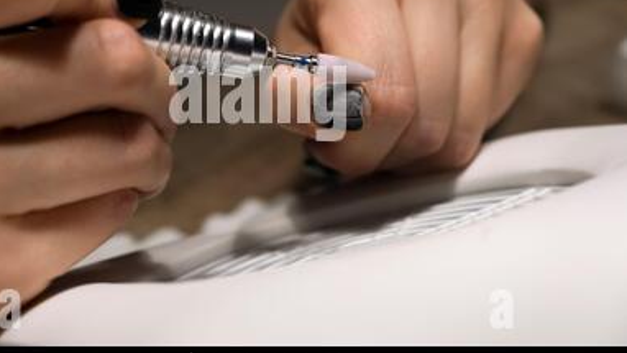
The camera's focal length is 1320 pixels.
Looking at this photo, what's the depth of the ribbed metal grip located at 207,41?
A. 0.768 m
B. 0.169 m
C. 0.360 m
C. 0.360 m
